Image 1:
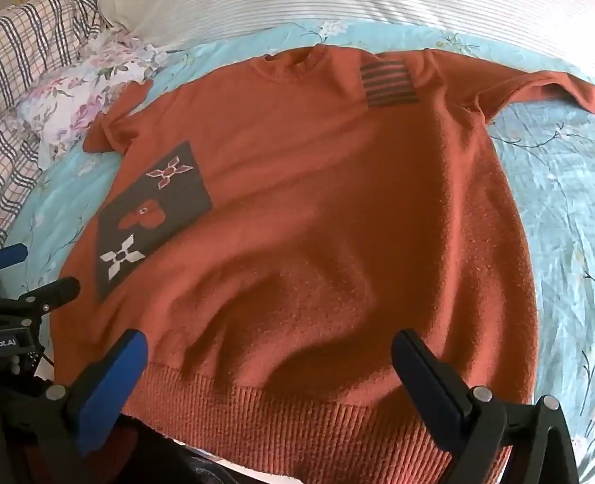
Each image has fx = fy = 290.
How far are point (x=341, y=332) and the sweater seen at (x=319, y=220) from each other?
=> 0.088 meters.
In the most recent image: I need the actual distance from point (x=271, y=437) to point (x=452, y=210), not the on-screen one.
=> 0.183 meters.
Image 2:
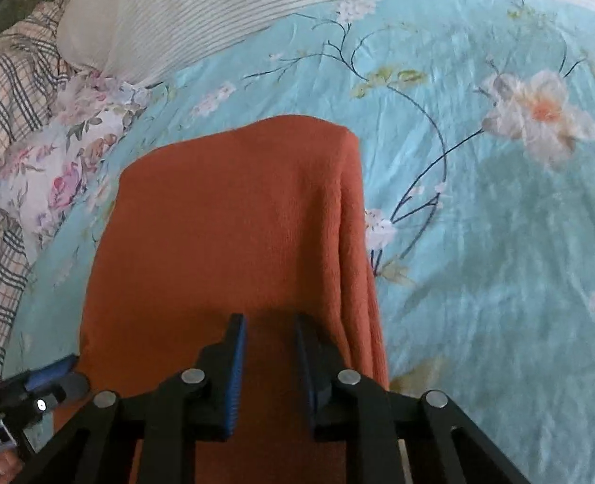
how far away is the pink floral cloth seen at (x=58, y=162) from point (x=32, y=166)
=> 0.065 meters.
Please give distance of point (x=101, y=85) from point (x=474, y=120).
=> 0.731 meters.
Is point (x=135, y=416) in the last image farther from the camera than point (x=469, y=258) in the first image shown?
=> No.
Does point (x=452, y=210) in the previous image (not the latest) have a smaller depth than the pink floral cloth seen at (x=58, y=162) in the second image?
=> Yes.
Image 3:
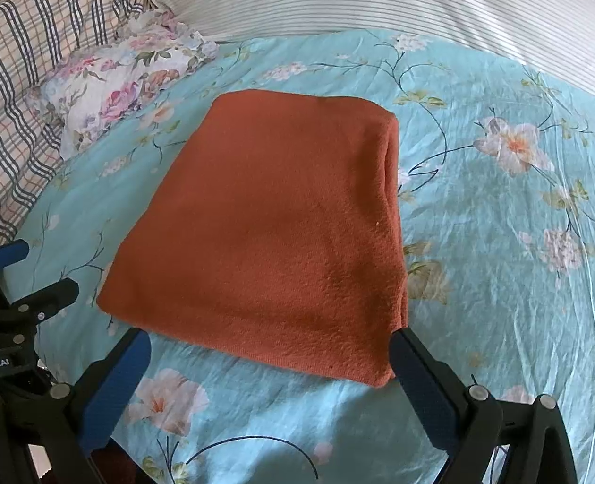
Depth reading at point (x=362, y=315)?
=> 0.164 meters.
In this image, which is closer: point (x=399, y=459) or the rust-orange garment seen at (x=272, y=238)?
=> Point (x=399, y=459).
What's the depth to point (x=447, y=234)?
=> 0.218 meters.
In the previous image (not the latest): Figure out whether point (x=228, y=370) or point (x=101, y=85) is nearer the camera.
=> Point (x=228, y=370).
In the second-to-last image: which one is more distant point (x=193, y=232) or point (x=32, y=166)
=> Point (x=32, y=166).
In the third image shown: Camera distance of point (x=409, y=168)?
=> 0.277 meters.
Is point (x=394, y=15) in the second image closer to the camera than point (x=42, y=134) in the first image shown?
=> Yes.
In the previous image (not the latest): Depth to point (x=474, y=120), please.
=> 0.176 meters.
